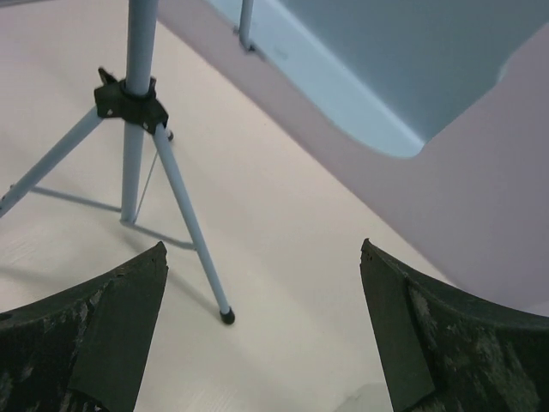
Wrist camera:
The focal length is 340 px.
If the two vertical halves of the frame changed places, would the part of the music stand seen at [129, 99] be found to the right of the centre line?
yes
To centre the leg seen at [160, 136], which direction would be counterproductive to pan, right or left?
right
